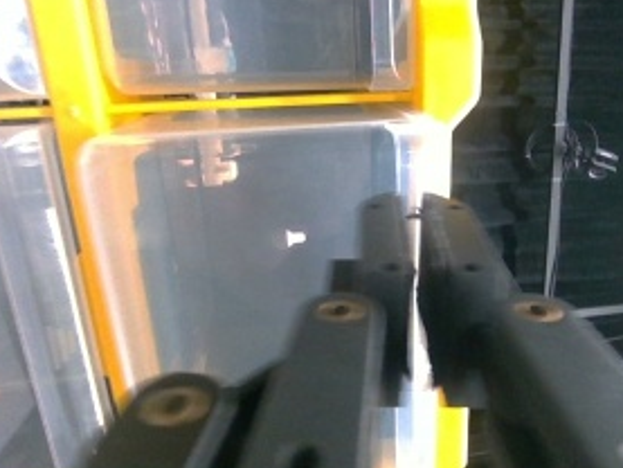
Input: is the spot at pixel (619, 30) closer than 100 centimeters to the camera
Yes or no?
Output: no
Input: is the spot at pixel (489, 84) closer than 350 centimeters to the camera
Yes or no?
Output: yes
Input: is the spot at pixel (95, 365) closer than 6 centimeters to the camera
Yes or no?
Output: no
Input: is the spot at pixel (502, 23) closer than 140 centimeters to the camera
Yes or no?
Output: no
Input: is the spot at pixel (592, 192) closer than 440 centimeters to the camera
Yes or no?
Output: yes
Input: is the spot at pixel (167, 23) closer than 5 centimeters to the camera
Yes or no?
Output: no
